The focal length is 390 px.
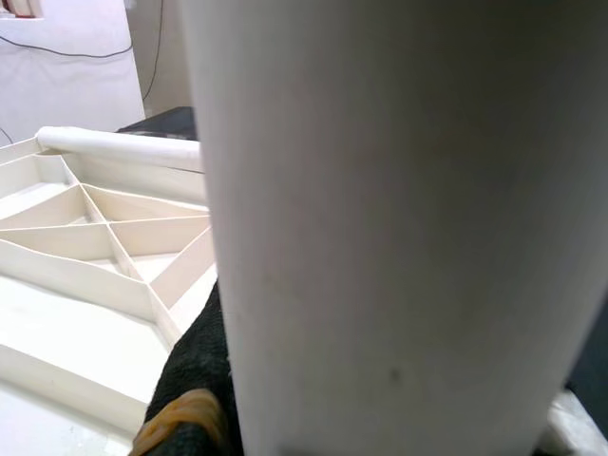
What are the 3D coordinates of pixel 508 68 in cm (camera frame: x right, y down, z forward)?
(2.0, -1.6, 3.8)

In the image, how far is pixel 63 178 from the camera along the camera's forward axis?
37.9 centimetres

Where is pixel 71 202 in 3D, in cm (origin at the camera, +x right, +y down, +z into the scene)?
(-19.8, -1.9, 32.1)

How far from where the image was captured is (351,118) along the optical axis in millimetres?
42

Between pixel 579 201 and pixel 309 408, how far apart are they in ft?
0.153

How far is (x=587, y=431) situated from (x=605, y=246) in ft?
0.106

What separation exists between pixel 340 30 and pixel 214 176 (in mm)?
25

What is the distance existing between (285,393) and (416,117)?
0.045m

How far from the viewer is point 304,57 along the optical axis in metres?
0.041

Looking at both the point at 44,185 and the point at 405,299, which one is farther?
the point at 44,185

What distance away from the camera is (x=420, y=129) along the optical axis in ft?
0.134

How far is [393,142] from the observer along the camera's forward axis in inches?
1.64

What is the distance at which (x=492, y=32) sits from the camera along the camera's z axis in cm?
3.7

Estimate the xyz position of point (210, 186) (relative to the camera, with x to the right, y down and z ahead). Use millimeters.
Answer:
(-14, -6, 55)

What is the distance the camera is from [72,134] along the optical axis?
0.386 meters

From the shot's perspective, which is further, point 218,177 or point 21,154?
point 21,154

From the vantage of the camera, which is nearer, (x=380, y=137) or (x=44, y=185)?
(x=380, y=137)

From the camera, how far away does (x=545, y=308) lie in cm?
5.2

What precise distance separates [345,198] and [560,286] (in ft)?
0.106

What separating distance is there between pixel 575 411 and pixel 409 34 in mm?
67

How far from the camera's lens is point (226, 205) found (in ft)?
0.174
